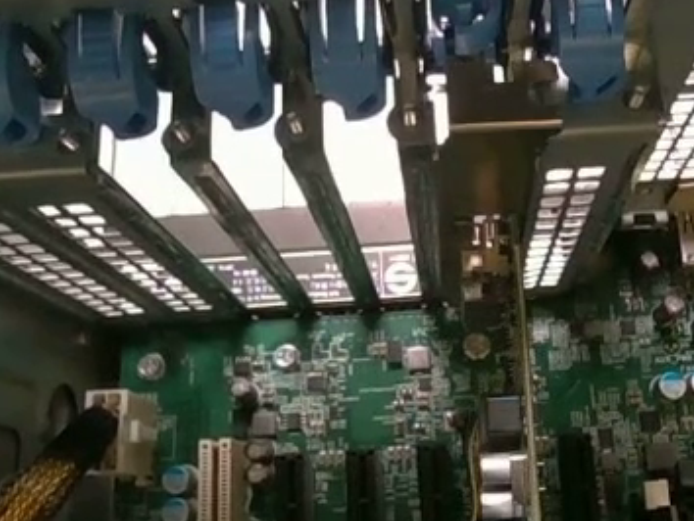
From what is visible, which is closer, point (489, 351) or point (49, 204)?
point (49, 204)

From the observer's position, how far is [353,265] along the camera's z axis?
0.202 m

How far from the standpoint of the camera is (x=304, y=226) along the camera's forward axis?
0.835 ft

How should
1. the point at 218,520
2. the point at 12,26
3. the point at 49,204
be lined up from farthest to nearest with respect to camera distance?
the point at 218,520, the point at 49,204, the point at 12,26

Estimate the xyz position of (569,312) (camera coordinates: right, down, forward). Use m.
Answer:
(0.068, 0.016, 0.231)

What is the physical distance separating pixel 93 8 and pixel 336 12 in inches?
1.55

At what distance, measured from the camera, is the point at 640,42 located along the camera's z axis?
139mm

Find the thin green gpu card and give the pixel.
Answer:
[520,388]

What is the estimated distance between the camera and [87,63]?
13.3 centimetres

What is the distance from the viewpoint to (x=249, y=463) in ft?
0.738

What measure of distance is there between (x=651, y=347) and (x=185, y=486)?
14.3 centimetres

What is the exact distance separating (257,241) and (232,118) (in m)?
0.050

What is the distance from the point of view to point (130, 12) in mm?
132

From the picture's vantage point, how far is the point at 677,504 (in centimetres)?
19.9

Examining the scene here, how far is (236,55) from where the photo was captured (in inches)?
5.11

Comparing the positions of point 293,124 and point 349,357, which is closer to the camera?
point 293,124

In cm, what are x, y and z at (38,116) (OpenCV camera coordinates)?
(-5.4, -2.5, 14.2)

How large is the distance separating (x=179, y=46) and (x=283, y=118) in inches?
0.83
